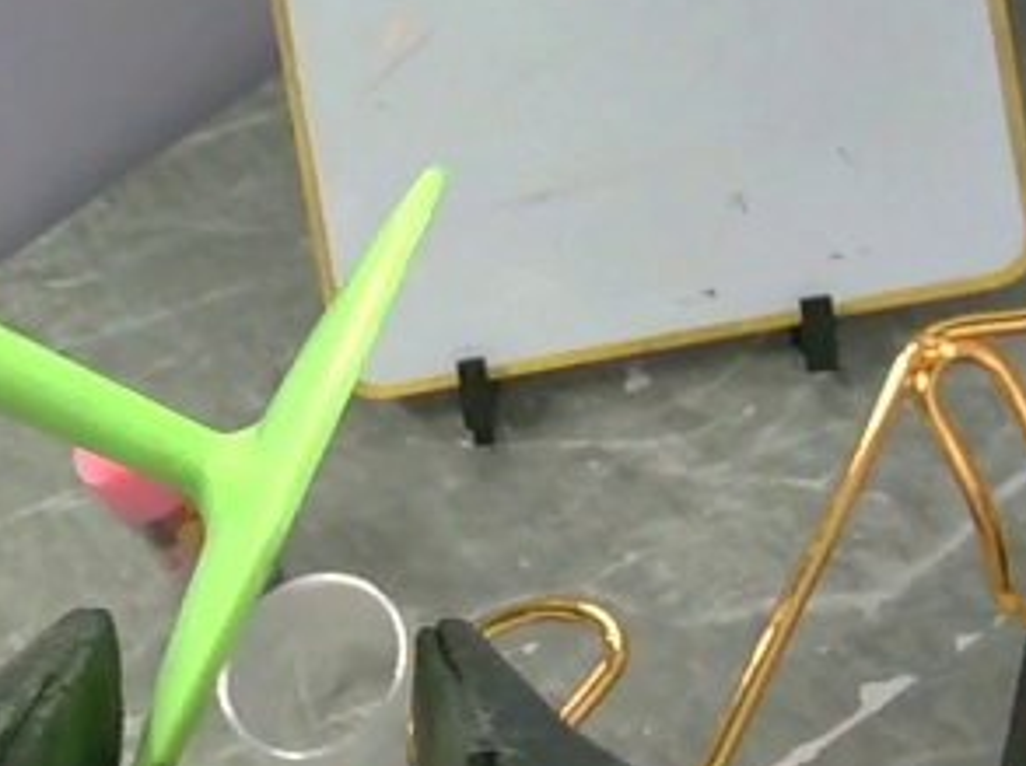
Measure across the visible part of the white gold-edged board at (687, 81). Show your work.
True size ≈ 30.2 cm
Opposite edges: (299, 153), (1011, 21)
Size in pixels = sqrt((1011 - 299)^2 + (153 - 21)^2) = 724 px
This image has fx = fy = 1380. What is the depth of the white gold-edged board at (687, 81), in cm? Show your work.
Distance = focal length * true size / size in pixels = 1380 * 30.2 / 724 = 57.6 cm
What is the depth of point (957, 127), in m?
0.56
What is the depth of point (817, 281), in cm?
57.4
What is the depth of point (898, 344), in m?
0.58
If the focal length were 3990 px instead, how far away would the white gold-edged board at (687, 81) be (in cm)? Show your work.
Distance = focal length * true size / size in pixels = 3990 * 30.2 / 724 = 166.4 cm
